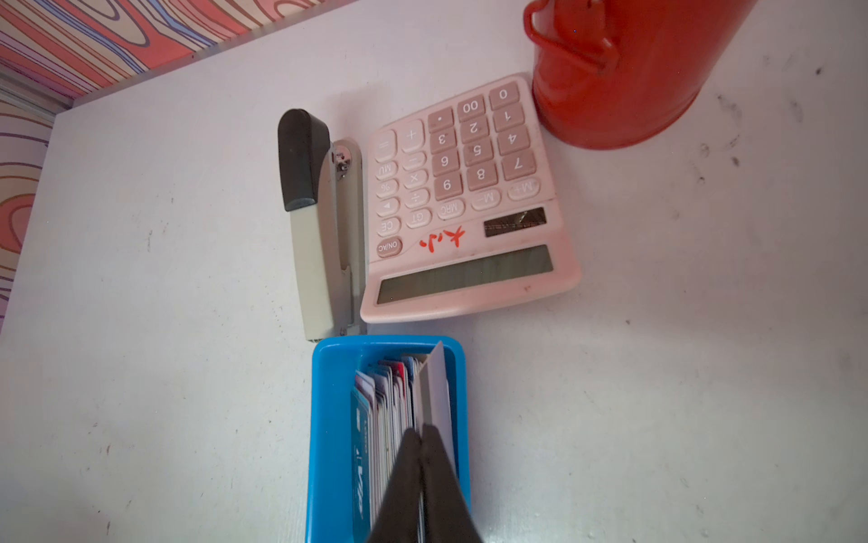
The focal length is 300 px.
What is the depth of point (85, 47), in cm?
40.1
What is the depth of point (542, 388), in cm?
17.4
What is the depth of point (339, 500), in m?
0.18
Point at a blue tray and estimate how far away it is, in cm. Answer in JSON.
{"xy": [342, 355], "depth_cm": 18.3}
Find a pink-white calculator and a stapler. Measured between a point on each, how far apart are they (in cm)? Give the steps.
Pink-white calculator: at (468, 240), depth ~ 17.6 cm
Stapler: at (321, 166), depth ~ 20.1 cm
Difference across the image ~ 10.5 cm
Depth difference = 20.1 - 17.6 = 2.5 cm
Total distance = sqrt(difference across the image**2 + depth difference**2) = sqrt(10.5**2 + 2.5**2) = 10.8 cm
